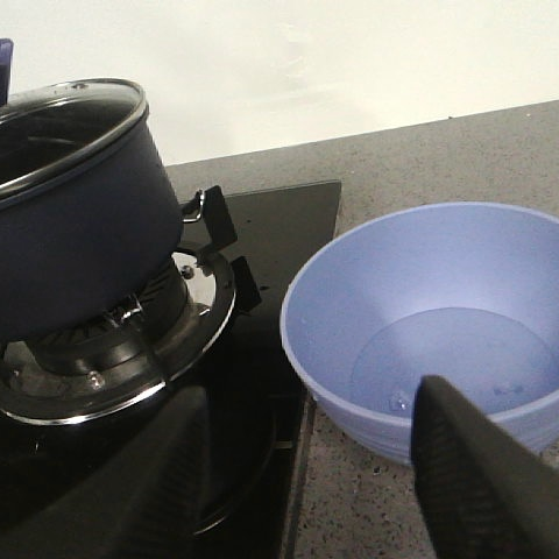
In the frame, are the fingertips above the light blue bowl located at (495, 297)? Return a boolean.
False

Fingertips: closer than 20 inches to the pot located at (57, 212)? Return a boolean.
True

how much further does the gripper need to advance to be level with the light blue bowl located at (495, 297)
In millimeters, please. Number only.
194

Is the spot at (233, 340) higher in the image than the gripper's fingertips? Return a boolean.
True

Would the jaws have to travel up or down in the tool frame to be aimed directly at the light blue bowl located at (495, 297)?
down

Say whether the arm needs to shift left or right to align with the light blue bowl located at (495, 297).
right

